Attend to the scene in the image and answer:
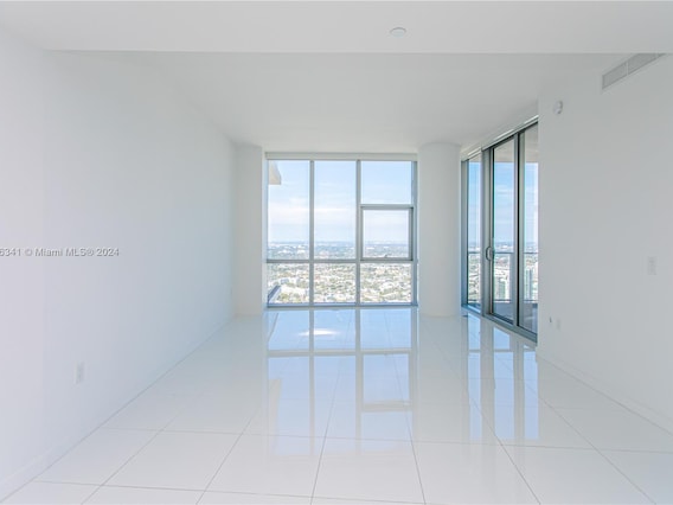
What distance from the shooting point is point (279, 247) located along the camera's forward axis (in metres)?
7.19

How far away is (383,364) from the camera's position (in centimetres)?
385

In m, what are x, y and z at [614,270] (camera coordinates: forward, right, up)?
(2.96, 2.19, -0.15)

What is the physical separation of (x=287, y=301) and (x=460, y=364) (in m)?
4.09

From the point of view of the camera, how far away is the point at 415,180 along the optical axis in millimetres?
7226

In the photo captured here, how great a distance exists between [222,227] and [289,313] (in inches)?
77.1

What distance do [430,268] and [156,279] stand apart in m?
4.31

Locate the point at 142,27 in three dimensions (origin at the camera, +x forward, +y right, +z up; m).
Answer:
(1.91, -0.95, 1.11)

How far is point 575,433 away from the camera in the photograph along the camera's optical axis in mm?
2436

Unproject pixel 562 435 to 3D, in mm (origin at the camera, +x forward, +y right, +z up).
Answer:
(2407, 1441, -1168)

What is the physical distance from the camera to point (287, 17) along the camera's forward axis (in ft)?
5.98

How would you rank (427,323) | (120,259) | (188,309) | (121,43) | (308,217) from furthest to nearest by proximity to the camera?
(308,217)
(427,323)
(188,309)
(120,259)
(121,43)

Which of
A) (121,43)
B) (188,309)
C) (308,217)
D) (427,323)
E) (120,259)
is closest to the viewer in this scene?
(121,43)

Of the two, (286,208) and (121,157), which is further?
(286,208)

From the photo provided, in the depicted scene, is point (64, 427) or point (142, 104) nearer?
point (64, 427)

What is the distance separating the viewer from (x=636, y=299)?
108 inches

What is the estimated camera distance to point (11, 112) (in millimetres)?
1910

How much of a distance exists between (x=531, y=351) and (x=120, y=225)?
4.22 metres

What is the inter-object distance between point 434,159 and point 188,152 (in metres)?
3.82

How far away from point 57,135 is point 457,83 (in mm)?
3277

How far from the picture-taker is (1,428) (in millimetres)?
1867

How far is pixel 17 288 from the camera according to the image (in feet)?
6.42
